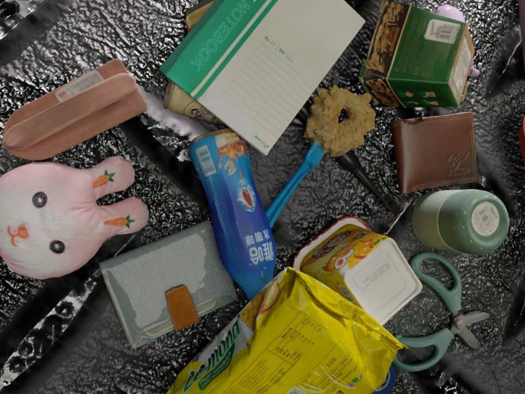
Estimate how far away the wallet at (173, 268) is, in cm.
64.2
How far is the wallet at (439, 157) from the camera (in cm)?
77.5
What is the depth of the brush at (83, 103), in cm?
59.4
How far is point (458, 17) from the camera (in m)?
0.769
